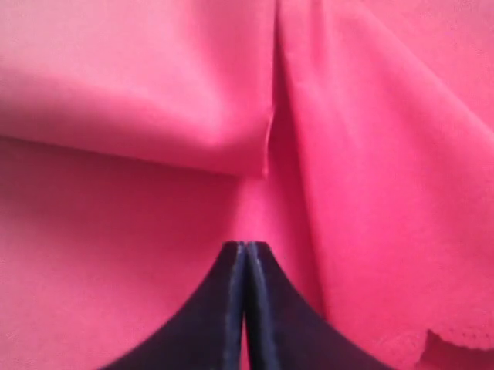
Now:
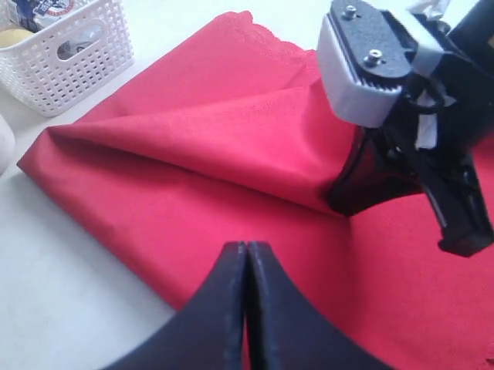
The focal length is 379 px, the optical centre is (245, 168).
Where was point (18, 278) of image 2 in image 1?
out of view
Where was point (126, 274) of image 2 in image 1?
out of view
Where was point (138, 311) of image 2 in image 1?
out of view
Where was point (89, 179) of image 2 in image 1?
out of view
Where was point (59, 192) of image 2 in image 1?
out of view
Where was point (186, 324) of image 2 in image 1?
on the gripper
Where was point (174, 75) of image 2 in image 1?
out of view
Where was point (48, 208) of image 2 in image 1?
out of view
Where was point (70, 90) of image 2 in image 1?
out of view
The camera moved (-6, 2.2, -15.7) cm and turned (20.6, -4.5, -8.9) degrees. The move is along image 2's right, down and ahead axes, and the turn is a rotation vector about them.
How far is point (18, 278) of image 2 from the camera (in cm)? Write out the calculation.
Same point in image 1: out of view, so can't triangulate
Depth: about 28.8 cm
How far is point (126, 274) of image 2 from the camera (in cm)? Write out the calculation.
Same point in image 1: out of view, so can't triangulate
Depth: about 28.5 cm
